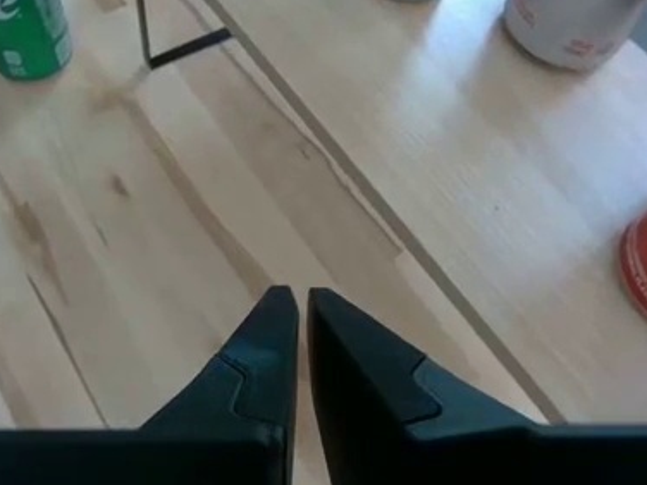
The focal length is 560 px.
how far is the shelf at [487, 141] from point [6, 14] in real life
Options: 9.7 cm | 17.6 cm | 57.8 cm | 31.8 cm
31.8 cm
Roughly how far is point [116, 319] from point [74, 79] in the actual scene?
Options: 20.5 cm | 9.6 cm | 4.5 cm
20.5 cm
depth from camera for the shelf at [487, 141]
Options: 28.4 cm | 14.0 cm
28.4 cm
